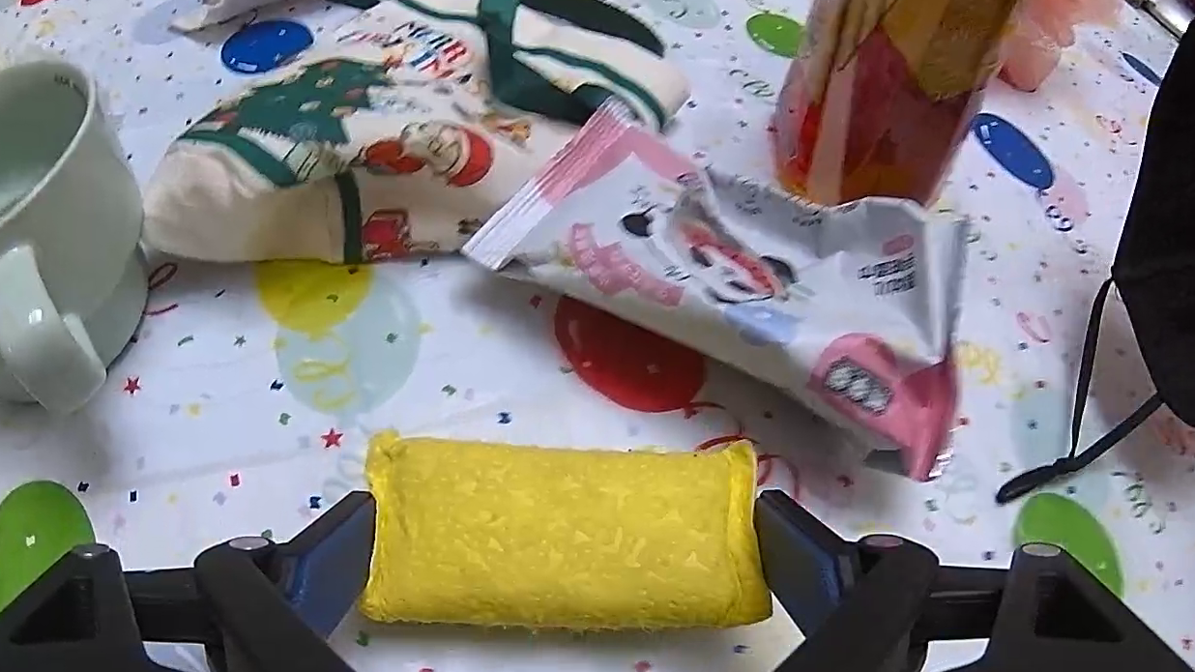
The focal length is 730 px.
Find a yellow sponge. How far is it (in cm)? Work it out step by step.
Location: (565, 542)
Edges: (563, 631), (568, 448)
Apparent span = sqrt((568 - 563)**2 + (631 - 448)**2) = 183 px
True span ~ 3.6 cm
Distance = focal length * true span / apparent span = 730 * 3.6 / 183 = 14.4 cm
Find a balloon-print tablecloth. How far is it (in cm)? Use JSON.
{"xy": [381, 364], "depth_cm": 19.5}
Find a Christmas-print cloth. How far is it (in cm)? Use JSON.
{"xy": [420, 122], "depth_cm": 19.2}
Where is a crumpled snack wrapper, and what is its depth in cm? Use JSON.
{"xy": [729, 277], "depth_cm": 18.2}
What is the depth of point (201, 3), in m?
0.310
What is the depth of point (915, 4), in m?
0.179
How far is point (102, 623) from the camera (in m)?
0.066
